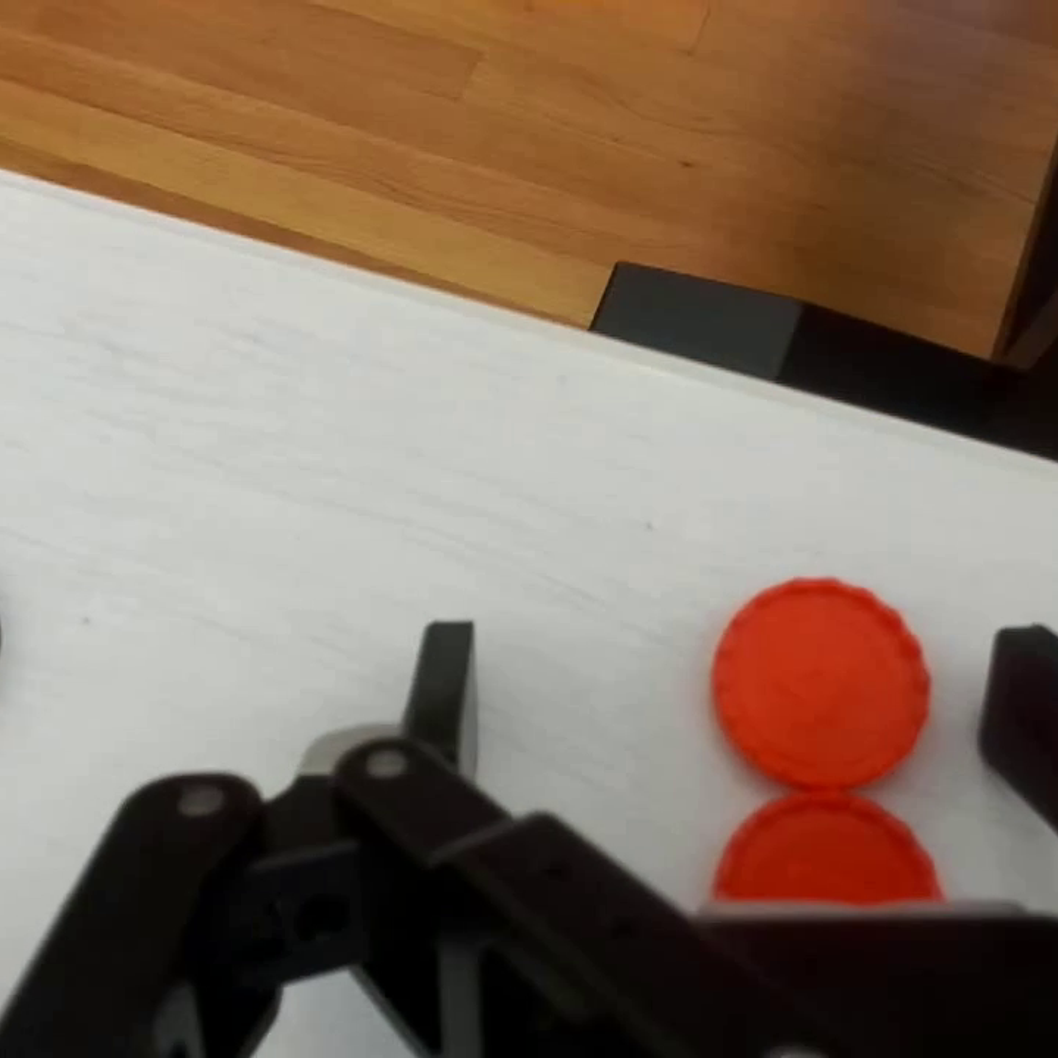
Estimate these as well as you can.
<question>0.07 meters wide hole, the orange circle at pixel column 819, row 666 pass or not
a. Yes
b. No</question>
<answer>a. Yes</answer>
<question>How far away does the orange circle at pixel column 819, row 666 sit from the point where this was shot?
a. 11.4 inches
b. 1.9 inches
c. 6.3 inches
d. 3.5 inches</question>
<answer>c. 6.3 inches</answer>
